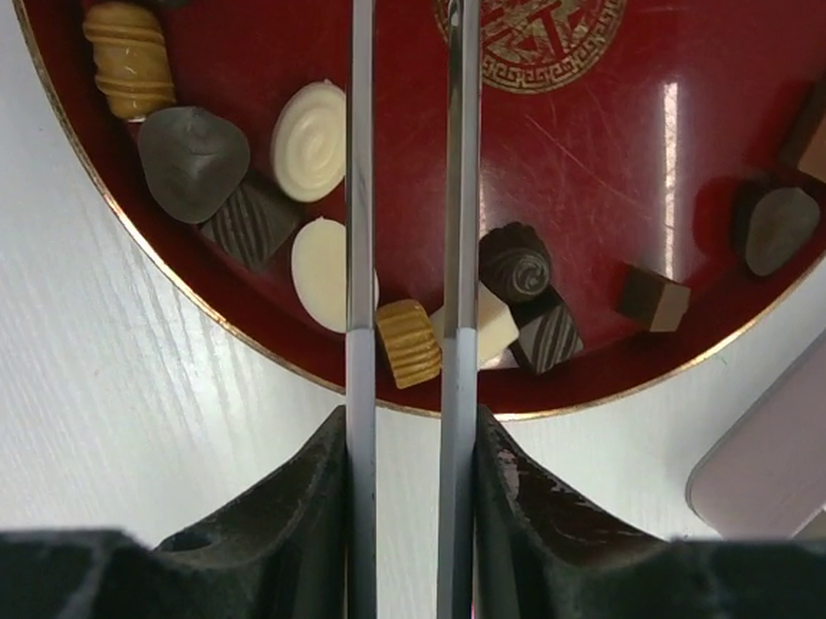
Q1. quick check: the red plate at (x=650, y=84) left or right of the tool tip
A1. Right.

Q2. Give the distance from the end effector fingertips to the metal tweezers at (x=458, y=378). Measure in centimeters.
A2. About 4.0 centimeters.

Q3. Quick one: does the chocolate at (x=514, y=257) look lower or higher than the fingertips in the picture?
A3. The chocolate at (x=514, y=257) is higher in the picture.

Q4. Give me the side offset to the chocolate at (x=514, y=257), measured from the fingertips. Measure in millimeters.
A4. I'd say 36 millimeters right.

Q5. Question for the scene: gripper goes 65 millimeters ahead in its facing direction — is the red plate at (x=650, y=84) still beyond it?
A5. Yes

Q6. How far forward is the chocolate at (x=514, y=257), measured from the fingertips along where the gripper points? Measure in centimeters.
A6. Around 8.2 centimeters forward.

